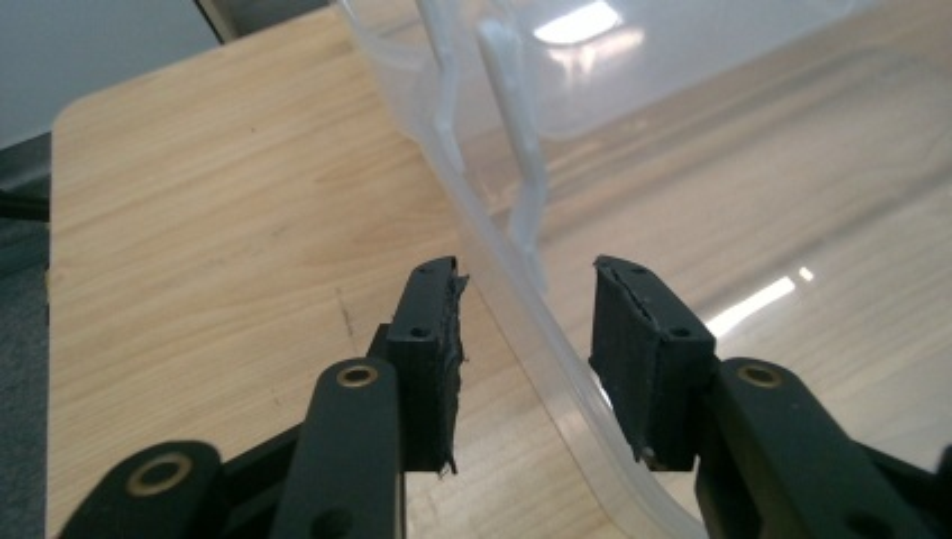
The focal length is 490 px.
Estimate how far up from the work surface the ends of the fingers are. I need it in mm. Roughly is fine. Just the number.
115

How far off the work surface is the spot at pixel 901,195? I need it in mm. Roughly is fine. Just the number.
0

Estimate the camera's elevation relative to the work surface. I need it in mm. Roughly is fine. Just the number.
217

